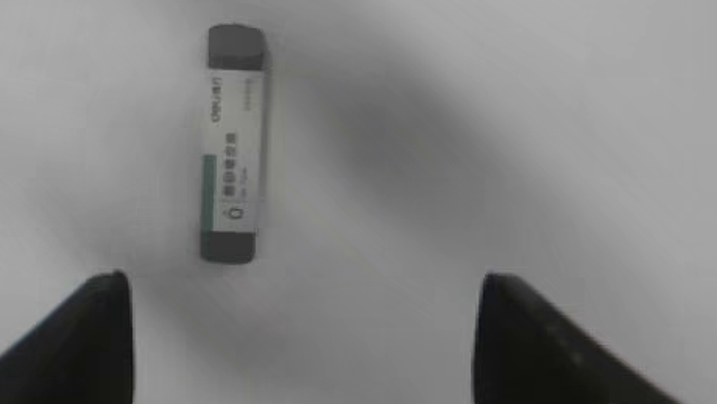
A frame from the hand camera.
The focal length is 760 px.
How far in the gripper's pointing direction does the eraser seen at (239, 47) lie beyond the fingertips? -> Close to 4.0 in.
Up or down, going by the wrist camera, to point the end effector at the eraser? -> I'd say up.
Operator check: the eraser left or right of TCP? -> Left!
